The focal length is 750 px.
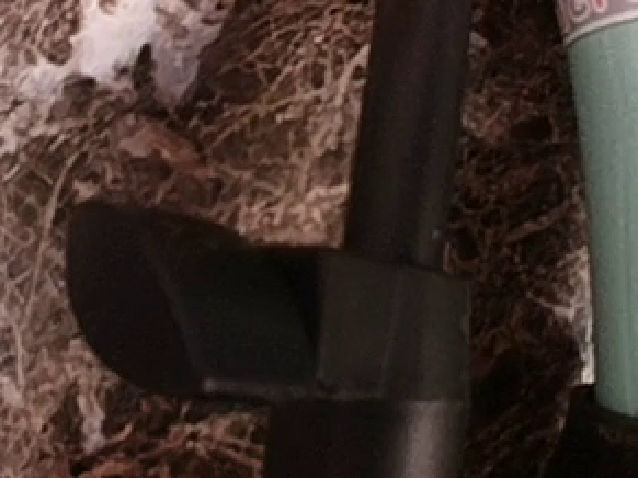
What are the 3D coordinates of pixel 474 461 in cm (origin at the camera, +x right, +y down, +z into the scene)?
(2.7, 3.9, 12.6)

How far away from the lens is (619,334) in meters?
0.093

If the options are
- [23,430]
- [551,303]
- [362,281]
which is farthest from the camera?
[551,303]

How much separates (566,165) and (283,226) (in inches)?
2.01

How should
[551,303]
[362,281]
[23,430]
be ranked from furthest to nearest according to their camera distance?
[551,303], [23,430], [362,281]

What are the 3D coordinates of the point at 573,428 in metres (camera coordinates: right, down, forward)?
(0.035, 0.026, 0.098)

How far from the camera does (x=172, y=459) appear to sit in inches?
4.43

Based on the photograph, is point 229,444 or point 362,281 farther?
point 229,444

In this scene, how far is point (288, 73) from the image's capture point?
0.113 metres

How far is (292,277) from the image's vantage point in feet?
0.240

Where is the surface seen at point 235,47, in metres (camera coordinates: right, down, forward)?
(-0.013, -0.029, 0.110)

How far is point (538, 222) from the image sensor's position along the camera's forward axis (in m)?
0.125

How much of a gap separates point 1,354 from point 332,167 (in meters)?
0.058

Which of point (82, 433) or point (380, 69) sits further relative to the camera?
point (82, 433)

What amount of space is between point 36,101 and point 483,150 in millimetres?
71

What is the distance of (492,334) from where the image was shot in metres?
0.125

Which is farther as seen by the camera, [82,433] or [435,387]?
[82,433]

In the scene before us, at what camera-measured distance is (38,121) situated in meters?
0.104

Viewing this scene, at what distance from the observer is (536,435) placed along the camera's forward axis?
0.422ft

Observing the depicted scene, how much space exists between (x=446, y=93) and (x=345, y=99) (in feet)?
0.110

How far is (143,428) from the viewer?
0.111 meters

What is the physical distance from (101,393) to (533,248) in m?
0.075
